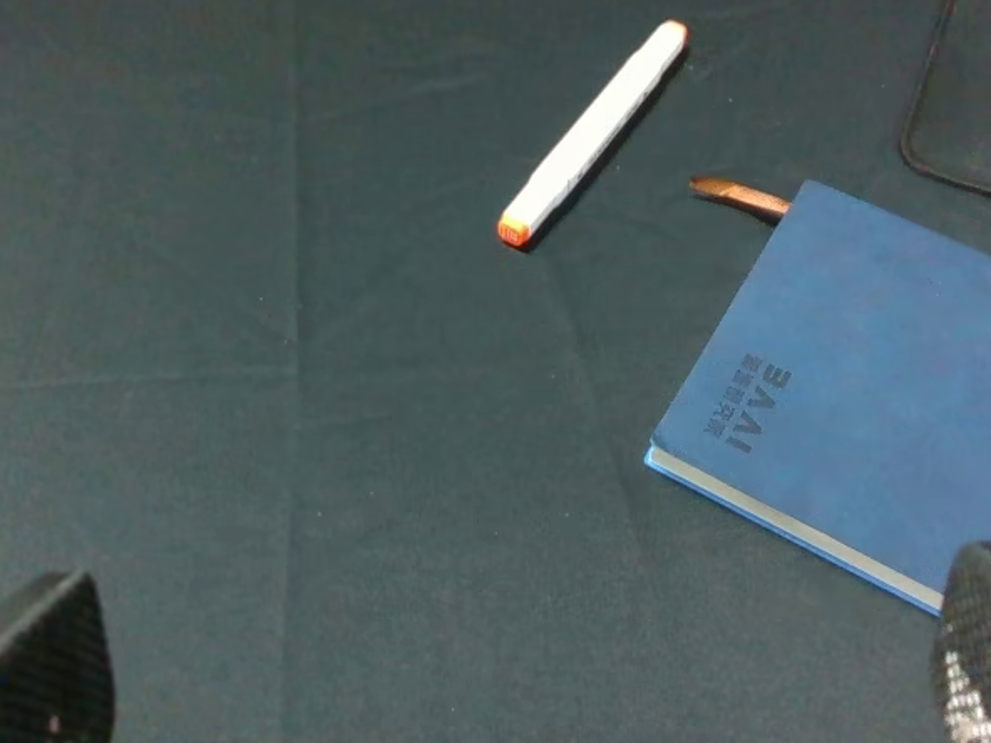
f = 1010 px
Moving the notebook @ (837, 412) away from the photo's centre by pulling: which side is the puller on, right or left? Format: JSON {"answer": "right"}
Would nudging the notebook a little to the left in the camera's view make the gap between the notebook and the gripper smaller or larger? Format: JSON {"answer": "smaller"}
